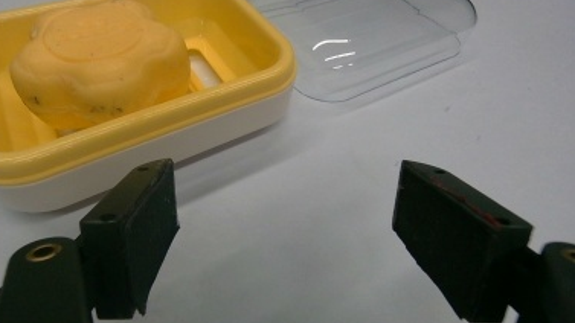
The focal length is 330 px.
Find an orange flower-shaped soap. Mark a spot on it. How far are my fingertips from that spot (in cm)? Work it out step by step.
Where the fingertips would meet: pixel (281, 185), depth ≈ 11.4 cm
Orange flower-shaped soap: pixel (101, 61), depth ≈ 11.5 cm
Ahead = object depth − fingertip depth = 11.5 − 11.4 = 0.1 cm
Right of the fingertips ≈ -6.3 cm
Down from the fingertips ≈ -4.3 cm
Distance = √(ahead² + right² + down²) = √(0.1² + (-6.3)² + (-4.3)²) = 7.6 cm
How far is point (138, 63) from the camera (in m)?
0.119
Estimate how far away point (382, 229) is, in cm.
13.5
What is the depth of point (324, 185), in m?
0.146
